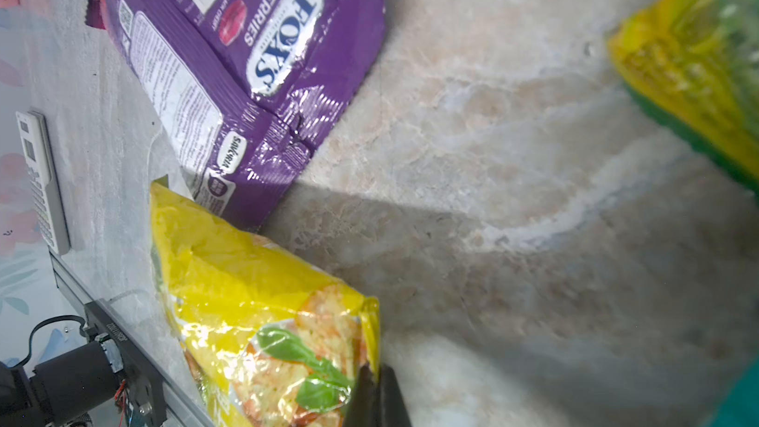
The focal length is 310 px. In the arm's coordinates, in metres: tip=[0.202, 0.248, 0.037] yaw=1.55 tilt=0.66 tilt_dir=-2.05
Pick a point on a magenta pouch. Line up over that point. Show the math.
Magenta pouch: pixel (242, 15)
Where the gripper would land: (422, 341)
Offset right in the picture ≈ -0.070 m
Offset up in the picture ≈ 0.113 m
Picture right, in the arm's axes = (cos(yaw), sin(yaw)) = (cos(1.55), sin(1.55)) = (0.021, 1.000)
Picture up, in the arm's axes = (-sin(yaw), cos(yaw)) = (-1.000, 0.021)
Move = offset right · picture right + offset up · picture up = -0.070 · (0.021, 1.000) + 0.113 · (-1.000, 0.021) = (-0.114, -0.068) m
Target = tip + move = (0.202, 0.248) + (-0.114, -0.068) = (0.088, 0.180) m
Distance to move = √((-0.114)² + (-0.068)²) = 0.133 m
Already lined up (within 0.02 m)? 0.133 ≥ 0.02, so no
